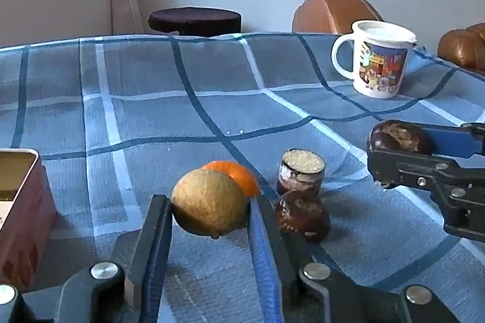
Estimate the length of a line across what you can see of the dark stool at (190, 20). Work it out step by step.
True size ≈ 58.8 cm
Edges: (149, 17), (240, 25)
Size in pixels = √((240 - 149)² + (25 - 17)²) = 91 px
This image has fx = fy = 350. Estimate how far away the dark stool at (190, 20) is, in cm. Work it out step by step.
Depth = focal length · true size / size in pixels = 350 · 58.8 / 91 = 226.2 cm
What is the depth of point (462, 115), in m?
0.366
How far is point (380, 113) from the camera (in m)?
0.405
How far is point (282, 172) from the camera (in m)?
0.251
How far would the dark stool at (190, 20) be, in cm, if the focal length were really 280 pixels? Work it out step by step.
Depth = focal length · true size / size in pixels = 280 · 58.8 / 91 = 180.9 cm
